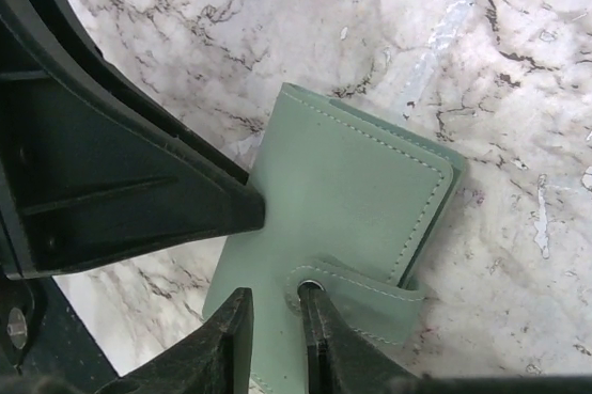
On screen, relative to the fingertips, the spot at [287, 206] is higher.
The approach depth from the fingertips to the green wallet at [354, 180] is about 0.029 m.
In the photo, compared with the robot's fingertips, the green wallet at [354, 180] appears higher.
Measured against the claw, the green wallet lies right.
